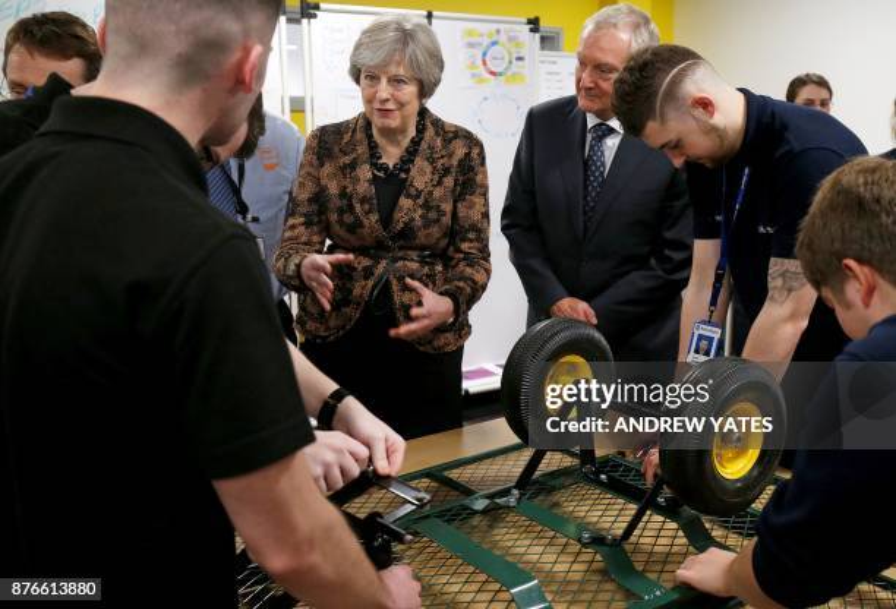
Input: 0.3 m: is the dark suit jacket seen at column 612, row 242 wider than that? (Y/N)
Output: Y
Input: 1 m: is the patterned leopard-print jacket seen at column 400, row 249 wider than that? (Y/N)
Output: N
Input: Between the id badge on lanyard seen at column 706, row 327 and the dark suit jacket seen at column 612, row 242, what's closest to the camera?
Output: The id badge on lanyard is closest.
